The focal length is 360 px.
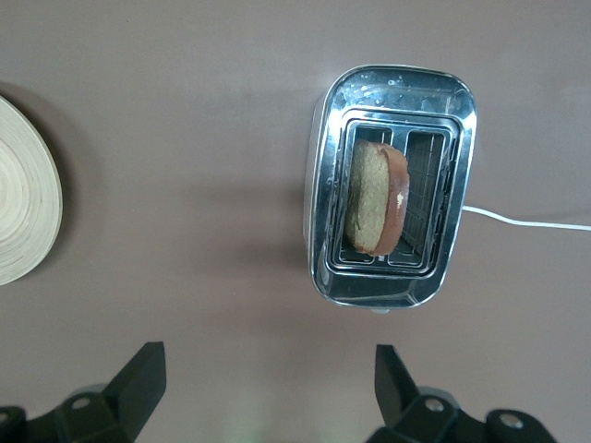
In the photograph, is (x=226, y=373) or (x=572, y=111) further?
(x=226, y=373)

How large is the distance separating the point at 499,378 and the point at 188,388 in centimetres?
55.1

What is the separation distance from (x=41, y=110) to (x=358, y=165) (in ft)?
1.504

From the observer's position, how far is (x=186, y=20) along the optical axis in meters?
0.479

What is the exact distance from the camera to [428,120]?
340 millimetres

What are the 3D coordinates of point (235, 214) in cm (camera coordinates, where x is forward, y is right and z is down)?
(54.7, -9.6, -1.3)

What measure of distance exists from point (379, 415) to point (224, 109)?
58.9cm

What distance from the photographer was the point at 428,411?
3.99 inches

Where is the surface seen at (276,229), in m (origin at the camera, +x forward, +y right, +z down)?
(0.554, -0.033, 0.010)

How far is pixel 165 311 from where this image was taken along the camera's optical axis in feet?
1.919

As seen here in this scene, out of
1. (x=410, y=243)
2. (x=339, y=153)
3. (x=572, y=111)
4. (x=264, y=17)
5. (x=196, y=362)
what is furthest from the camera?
(x=196, y=362)

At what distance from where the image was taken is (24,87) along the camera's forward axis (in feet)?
1.622

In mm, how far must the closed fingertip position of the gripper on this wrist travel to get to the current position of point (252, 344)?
469

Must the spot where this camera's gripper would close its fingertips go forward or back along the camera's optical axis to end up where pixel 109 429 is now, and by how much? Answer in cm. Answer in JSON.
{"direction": "back", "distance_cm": 7.0}

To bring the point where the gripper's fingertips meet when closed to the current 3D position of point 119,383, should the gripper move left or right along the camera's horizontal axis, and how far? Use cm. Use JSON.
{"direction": "left", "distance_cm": 4.8}

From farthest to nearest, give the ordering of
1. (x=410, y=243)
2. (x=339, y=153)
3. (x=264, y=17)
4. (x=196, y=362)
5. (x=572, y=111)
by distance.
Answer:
(x=196, y=362) > (x=572, y=111) > (x=264, y=17) > (x=410, y=243) > (x=339, y=153)

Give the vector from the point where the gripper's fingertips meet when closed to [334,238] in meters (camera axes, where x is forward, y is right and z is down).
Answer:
(0.207, 0.049, -0.044)

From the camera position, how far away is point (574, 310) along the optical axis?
60.0cm

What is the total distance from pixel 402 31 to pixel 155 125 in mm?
370

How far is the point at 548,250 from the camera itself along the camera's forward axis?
22.53 inches

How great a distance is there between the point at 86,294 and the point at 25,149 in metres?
0.237

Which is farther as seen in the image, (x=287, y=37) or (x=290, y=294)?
(x=290, y=294)

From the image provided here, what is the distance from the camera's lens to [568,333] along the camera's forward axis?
0.612 metres

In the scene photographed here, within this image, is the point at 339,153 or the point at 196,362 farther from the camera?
the point at 196,362

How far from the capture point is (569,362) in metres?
0.626

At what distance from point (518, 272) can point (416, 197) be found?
319 mm

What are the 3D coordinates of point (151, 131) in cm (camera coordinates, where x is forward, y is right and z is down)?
(51.3, -21.0, -13.2)
